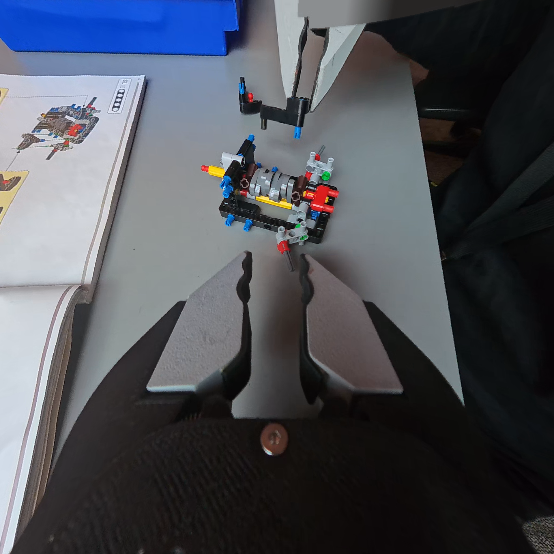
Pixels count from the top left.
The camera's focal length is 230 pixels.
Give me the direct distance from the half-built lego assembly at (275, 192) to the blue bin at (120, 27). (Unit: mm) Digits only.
301

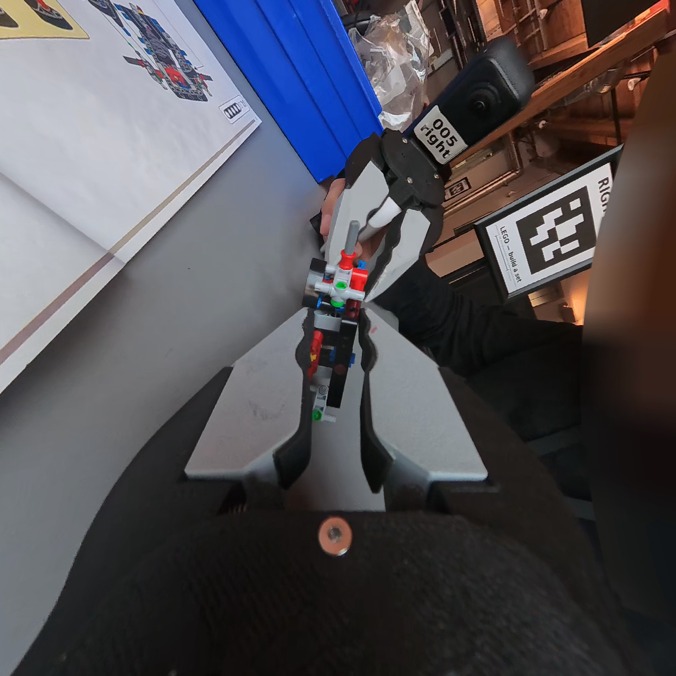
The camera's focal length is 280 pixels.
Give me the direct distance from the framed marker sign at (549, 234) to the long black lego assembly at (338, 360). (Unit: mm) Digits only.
791

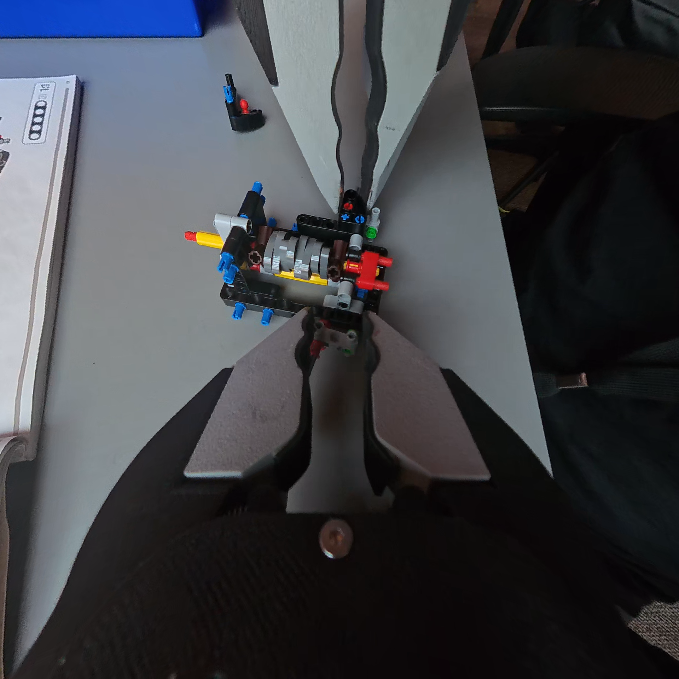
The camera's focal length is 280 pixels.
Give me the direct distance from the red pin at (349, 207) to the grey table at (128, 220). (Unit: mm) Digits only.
142

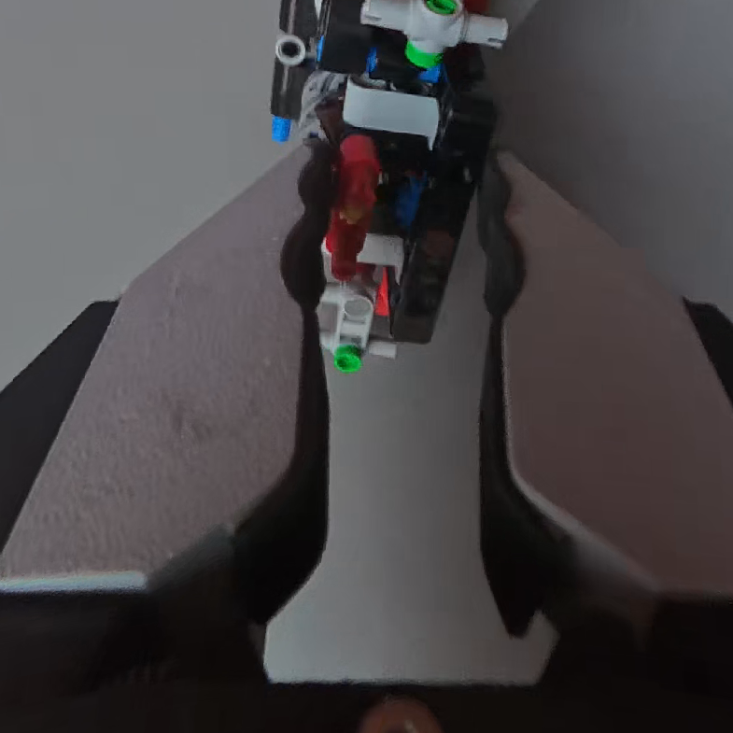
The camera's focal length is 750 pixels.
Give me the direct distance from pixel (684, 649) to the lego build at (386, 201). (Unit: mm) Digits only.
94

